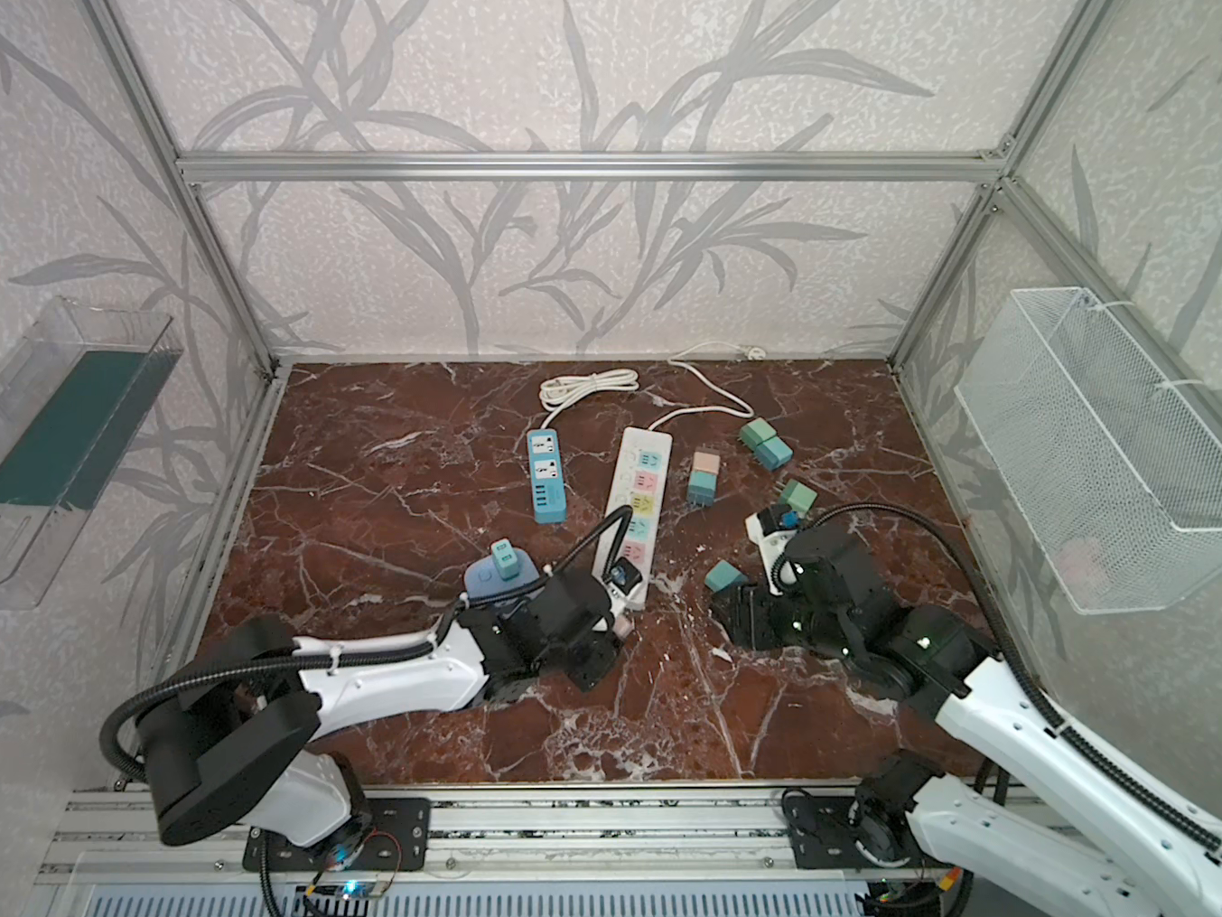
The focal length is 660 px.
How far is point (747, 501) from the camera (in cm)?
105.6
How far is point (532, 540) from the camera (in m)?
1.012
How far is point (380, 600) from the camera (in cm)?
94.8
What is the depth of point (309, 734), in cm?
44.1
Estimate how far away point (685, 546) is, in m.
1.001
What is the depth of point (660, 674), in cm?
87.9
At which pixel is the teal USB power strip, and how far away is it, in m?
(544, 446), 1.089 m
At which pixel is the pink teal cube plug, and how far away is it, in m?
(702, 487), 1.046 m
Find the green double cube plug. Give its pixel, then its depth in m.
(771, 453), 1.082 m
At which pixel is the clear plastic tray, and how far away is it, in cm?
(76, 398), 74.8 cm
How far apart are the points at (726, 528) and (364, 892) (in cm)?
65.2
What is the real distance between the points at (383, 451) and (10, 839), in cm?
64.0
